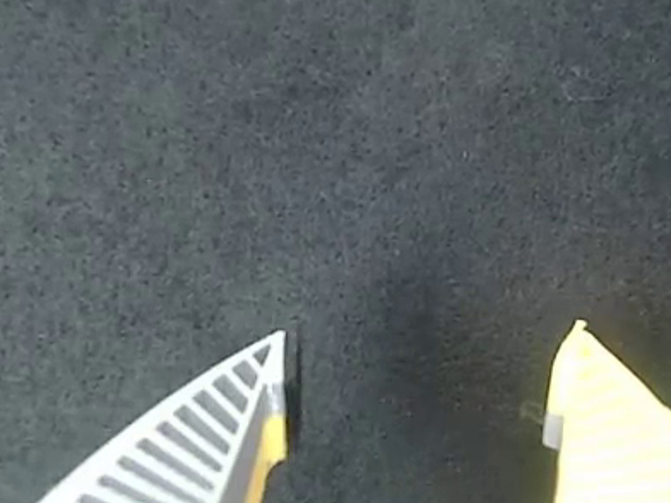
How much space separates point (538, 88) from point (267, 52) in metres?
0.05

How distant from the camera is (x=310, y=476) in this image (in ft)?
0.52

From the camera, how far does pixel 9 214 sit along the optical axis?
6.23 inches

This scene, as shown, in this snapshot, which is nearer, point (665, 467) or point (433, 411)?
point (665, 467)

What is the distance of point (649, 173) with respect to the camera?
151mm

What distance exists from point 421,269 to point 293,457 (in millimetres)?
46

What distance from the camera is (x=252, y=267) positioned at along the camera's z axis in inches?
6.15

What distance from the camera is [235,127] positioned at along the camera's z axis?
154 mm

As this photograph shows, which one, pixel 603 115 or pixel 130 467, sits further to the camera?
pixel 603 115

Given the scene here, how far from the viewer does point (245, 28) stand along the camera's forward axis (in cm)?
15.3

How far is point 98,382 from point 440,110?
88mm

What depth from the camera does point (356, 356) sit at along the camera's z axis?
156 millimetres

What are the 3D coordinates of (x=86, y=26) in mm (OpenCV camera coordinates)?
(-50, -45, 154)

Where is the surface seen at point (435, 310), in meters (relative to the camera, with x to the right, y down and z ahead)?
(0.020, 0.012, 0.155)

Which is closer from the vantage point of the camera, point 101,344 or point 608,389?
point 608,389

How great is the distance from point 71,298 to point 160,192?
0.03 meters

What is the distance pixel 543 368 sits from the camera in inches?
6.08

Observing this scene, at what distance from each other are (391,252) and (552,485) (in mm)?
56

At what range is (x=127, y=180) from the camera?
0.16 metres

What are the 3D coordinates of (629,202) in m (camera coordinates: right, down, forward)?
(0.057, -0.009, 0.151)
